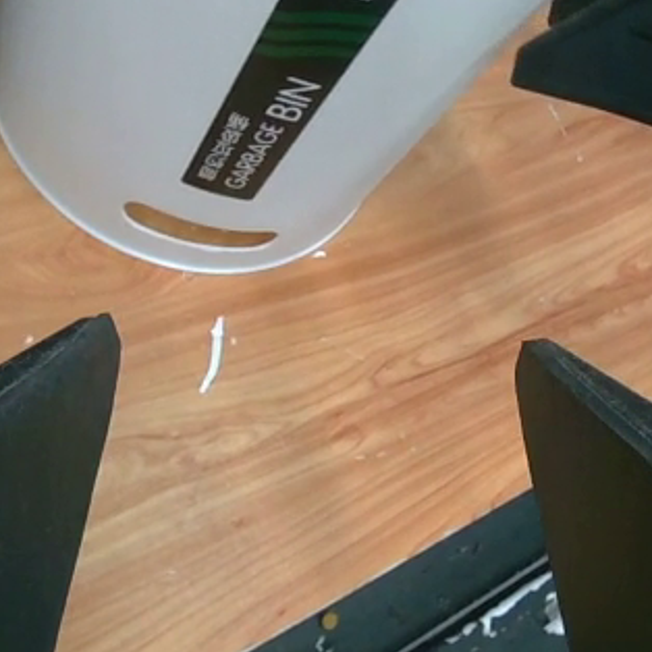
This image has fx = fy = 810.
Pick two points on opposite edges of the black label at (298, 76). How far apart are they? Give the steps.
True size ≈ 2.6 cm
Edges: (252, 50), (329, 93)
Size in pixels = sqrt((329 - 252)^2 + (93 - 50)^2) = 88 px
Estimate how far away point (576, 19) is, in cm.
22.5
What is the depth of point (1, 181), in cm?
32.5
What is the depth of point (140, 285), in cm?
33.4
